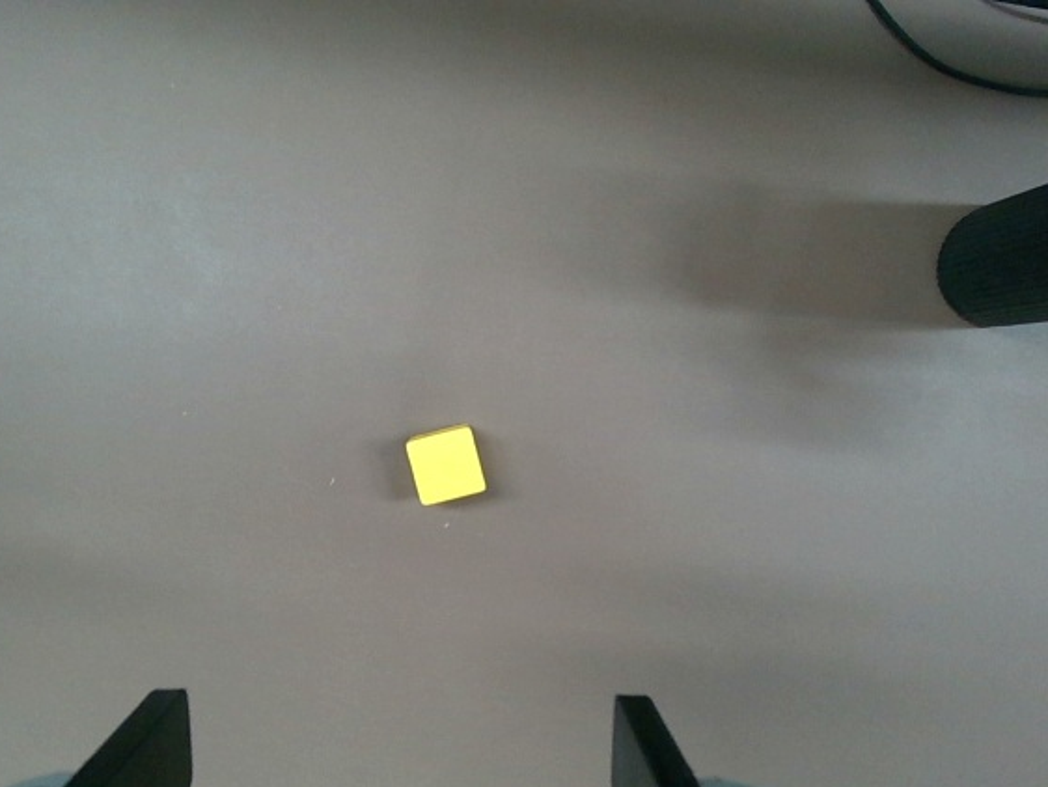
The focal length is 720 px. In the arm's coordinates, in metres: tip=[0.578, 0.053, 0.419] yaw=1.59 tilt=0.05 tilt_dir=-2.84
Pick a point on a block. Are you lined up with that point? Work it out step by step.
Block: pixel (444, 461)
Spot straight below the gripper: (444, 497)
Error right in the picture ≈ 0.001 m
Error up in the picture ≈ 0.027 m
Picture right, in the arm's axes = (cos(yaw), sin(yaw)) = (cos(1.59), sin(1.59)) = (-0.019, 1.000)
Picture up, in the arm's axes = (-sin(yaw), cos(yaw)) = (-1.000, -0.019)
Move = error right × picture right + error up × picture up = 0.001 × (-0.019, 1.000) + 0.027 × (-1.000, -0.019) = (-0.027, 0.000) m
Target = tip + move = (0.578, 0.053) + (-0.027, 0.000) = (0.551, 0.053) m
Length of the move = √((-0.027)² + 0.000²) = 0.027 m
Lined up (within 0.02 m)? 0.027 ≥ 0.02, so no
